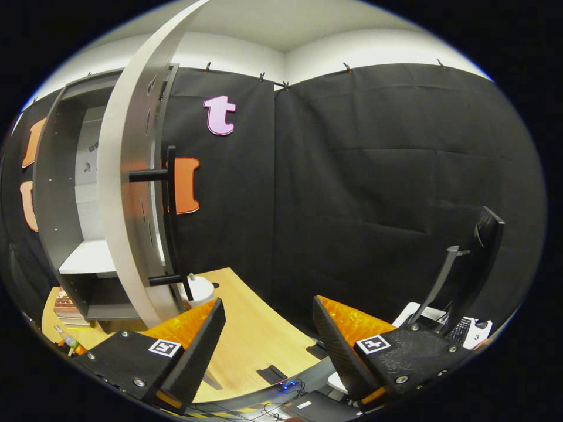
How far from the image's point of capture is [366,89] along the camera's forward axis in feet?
2.033

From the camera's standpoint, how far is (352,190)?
0.762m

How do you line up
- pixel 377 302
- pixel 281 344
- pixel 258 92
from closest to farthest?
pixel 281 344 → pixel 377 302 → pixel 258 92

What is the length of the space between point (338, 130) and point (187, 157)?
2.325 ft

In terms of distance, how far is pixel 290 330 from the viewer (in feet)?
1.618

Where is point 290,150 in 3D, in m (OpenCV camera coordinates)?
(0.053, -0.387, 1.019)

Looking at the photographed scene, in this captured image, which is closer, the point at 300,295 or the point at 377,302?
the point at 377,302

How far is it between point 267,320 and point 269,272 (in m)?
0.667

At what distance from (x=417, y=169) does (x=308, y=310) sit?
1000 millimetres

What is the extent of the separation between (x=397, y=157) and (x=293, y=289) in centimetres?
96.5

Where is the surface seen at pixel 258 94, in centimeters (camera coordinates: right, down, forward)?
(-12.3, -81.6, 93.8)

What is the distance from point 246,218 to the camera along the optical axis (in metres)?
1.024

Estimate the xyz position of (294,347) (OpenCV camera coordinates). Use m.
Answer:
(0.049, 0.457, 0.415)

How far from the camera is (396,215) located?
24.53 inches

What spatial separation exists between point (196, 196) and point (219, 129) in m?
0.403

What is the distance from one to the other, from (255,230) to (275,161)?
484 mm

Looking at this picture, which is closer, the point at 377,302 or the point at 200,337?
the point at 200,337

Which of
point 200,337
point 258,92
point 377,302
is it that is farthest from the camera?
point 258,92

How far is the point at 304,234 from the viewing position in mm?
979

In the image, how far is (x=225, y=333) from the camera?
474mm

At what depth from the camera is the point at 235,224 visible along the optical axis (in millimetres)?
986

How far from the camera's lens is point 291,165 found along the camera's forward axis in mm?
1020

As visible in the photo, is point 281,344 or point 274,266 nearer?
point 281,344
